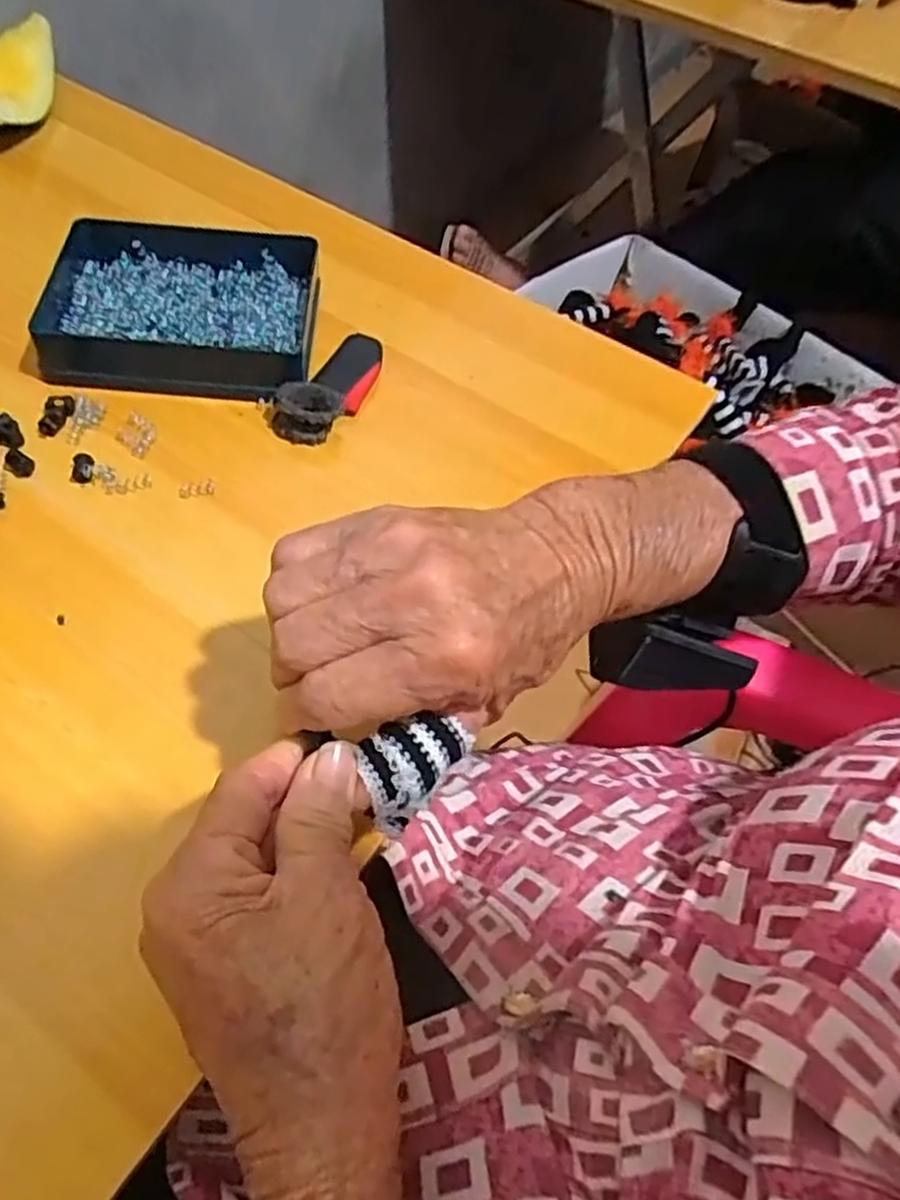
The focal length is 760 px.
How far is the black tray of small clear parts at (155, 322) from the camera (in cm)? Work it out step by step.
Edge pixels: (39, 300), (315, 322)
Physical size ≈ 15.8 cm
Size in the image = sqrt((315 - 39)^2 + (322 - 300)^2) = 277 px
Depth = focal length * physical size / size in the image = 760 * 15.8 / 277 = 43.4 cm
